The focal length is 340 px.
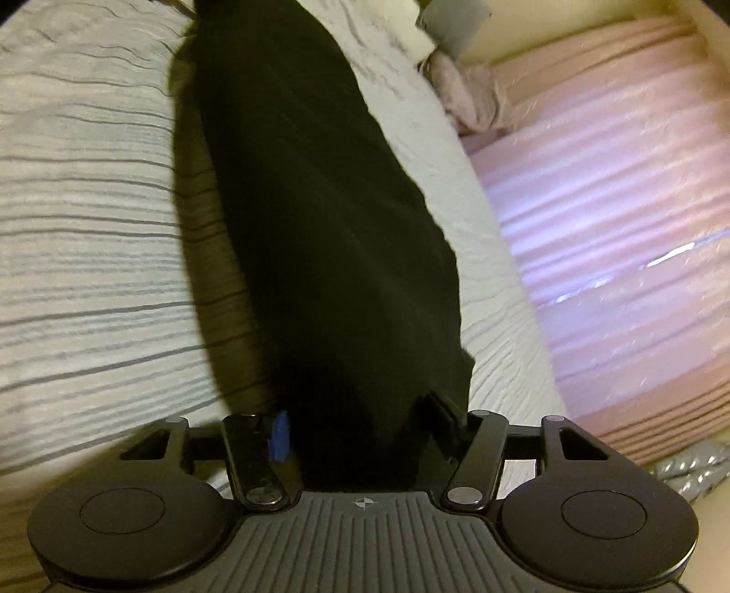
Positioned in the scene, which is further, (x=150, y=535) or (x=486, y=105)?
(x=486, y=105)

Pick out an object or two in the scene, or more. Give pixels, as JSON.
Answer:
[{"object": "garment", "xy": [315, 219]}]

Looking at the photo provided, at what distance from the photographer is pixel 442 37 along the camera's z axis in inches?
46.69

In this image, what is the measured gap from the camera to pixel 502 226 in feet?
5.834

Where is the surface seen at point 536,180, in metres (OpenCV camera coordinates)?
(0.957, -0.762, 1.637)

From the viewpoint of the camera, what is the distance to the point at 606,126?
135.0 cm

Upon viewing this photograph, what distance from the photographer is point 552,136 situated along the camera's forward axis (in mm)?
1540

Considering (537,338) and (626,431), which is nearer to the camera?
(537,338)

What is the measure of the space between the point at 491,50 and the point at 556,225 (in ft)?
3.864

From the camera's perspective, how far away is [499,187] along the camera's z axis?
175.7cm

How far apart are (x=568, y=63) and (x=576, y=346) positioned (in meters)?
1.736

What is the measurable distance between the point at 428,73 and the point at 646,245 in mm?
1463

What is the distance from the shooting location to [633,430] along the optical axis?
144.4cm

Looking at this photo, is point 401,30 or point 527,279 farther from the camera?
point 527,279

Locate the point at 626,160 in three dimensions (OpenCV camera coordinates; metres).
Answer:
(1.445, -0.866, 1.332)

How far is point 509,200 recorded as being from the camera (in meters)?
1.737

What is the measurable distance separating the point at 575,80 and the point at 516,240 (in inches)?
44.16

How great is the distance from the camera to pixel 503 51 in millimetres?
1531
